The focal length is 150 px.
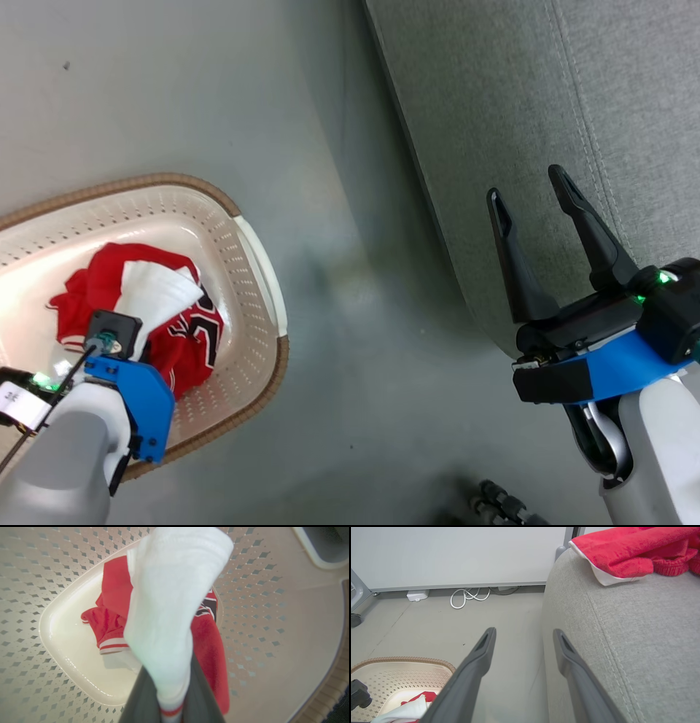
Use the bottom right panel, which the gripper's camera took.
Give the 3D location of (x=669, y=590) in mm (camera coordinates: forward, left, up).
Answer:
(165, -173, 42)

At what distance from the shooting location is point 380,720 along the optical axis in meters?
0.257

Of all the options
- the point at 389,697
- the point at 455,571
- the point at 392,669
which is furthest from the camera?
the point at 455,571

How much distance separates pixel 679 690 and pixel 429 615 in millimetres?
785

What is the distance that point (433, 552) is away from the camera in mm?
567

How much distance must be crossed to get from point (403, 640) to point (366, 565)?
0.384 m

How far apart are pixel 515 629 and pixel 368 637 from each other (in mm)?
614

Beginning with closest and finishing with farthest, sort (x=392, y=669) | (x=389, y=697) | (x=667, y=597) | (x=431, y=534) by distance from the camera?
1. (x=667, y=597)
2. (x=392, y=669)
3. (x=389, y=697)
4. (x=431, y=534)

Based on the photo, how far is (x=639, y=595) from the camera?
0.551 ft

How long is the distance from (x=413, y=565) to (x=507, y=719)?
70.6 cm

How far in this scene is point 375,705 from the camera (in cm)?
36.3

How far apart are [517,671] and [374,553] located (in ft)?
2.444

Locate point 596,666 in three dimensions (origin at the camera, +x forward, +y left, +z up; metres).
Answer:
(0.146, -0.072, -0.042)

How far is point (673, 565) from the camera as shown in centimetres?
17.0

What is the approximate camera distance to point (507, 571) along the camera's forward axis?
2.111ft

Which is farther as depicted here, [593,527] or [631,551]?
[593,527]

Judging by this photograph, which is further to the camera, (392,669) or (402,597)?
(402,597)

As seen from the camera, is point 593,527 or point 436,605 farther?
point 436,605

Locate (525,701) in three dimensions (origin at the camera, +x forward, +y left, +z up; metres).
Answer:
(0.412, 0.001, -0.222)

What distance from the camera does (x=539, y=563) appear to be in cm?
62.3

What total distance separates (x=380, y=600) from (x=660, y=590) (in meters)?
1.096

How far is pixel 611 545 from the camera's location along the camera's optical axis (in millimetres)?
175

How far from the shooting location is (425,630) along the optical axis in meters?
0.591
